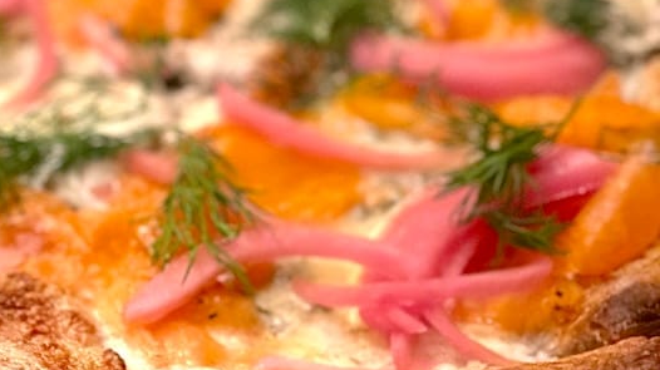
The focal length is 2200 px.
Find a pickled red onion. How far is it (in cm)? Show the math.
Pixel: (252, 255)
Edge pixels: (123, 307), (389, 246)
Span in the image = √((389 − 123)² + (307 − 246)²) = 273 px
Real span ≈ 6.4 cm
Distance = focal length × real span ÷ span in the image = 2200 × 6.4 ÷ 273 = 51.6 cm
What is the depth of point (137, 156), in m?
0.55
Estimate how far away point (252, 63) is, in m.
0.59
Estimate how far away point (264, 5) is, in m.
0.61
